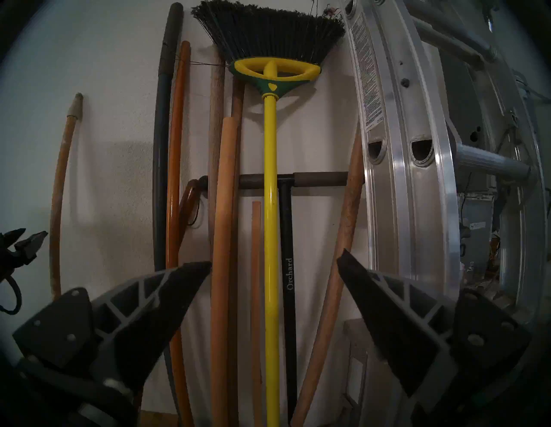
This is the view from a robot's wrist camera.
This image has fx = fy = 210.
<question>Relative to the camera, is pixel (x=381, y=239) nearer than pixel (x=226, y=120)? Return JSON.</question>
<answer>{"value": true}</answer>
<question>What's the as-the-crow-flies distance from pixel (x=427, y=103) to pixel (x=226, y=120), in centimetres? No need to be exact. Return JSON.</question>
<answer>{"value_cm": 34}</answer>
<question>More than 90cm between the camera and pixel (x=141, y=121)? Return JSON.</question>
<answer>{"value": false}</answer>
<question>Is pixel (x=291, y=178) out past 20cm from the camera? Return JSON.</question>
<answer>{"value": true}</answer>
